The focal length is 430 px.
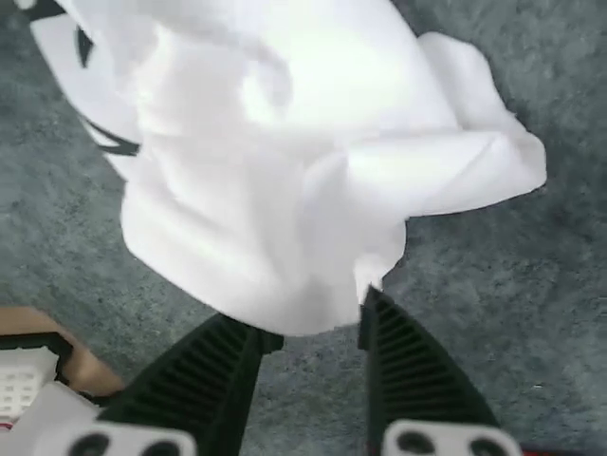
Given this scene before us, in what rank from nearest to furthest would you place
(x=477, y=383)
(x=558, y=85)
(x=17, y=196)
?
(x=558, y=85), (x=17, y=196), (x=477, y=383)

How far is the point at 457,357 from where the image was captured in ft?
0.746

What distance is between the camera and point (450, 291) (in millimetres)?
209

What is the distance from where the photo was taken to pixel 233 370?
0.096 metres

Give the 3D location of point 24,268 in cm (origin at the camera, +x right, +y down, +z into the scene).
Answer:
(-14.5, 2.0, 21.5)

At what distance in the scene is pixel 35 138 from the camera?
0.184 meters

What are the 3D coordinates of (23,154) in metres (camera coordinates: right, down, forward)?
(-0.127, -0.032, 0.188)

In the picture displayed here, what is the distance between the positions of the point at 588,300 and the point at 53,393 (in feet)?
0.878

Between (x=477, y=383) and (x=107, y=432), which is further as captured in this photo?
(x=477, y=383)

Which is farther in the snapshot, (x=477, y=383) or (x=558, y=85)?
(x=477, y=383)

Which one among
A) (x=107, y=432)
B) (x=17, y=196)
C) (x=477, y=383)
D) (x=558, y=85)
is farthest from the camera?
(x=477, y=383)

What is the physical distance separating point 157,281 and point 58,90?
9.5 cm

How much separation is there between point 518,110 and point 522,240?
59mm

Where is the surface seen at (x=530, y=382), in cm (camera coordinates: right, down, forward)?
(11.7, 8.3, 23.2)

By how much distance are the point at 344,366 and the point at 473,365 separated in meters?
0.069

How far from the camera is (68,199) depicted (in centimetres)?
19.6

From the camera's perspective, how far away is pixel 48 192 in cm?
19.5

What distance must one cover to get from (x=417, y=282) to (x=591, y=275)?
0.080 metres

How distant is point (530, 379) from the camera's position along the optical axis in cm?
23.1

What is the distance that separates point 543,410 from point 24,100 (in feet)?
0.985

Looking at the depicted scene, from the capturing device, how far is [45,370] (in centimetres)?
23.0

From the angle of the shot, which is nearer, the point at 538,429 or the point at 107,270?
the point at 107,270

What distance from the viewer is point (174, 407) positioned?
0.273 ft
